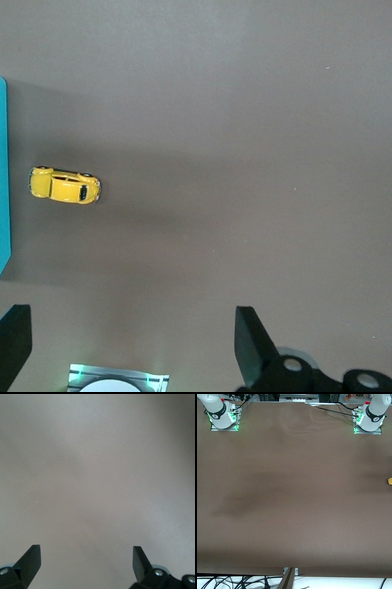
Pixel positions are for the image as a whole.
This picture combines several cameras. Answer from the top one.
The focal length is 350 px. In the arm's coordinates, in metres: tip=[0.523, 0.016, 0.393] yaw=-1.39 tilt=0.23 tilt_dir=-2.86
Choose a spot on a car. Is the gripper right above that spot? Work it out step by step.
Car: at (64, 185)
Spot straight below the gripper: (143, 142)
Offset right in the image ≈ -0.122 m
Offset up in the image ≈ -0.054 m
Image right, in the arm's axes = (cos(yaw), sin(yaw)) = (cos(-1.39), sin(-1.39)) = (0.180, -0.984)
Image up, in the arm's axes = (-sin(yaw), cos(yaw)) = (0.984, 0.180)
Move = offset right × image right + offset up × image up = -0.122 × (0.180, -0.984) + (-0.054) × (0.984, 0.180) = (-0.075, 0.110) m
Target = tip + move = (0.523, 0.016) + (-0.075, 0.110) = (0.448, 0.126) m
Length of the move = √((-0.075)² + 0.110²) = 0.133 m
Lined up (within 0.02 m)? 0.133 ≥ 0.02, so no
